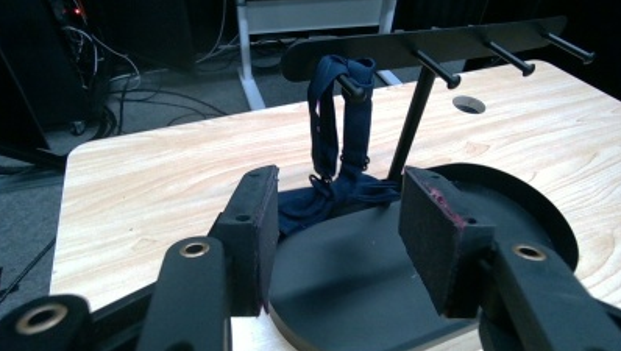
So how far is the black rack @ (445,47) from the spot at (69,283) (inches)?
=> 13.9
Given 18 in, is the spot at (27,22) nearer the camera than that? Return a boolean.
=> False
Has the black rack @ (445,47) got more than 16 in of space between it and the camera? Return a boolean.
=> False
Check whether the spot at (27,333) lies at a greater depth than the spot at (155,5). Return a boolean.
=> False
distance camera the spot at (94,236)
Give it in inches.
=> 12.7
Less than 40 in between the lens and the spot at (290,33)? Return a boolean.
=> False
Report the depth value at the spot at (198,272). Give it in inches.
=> 2.4
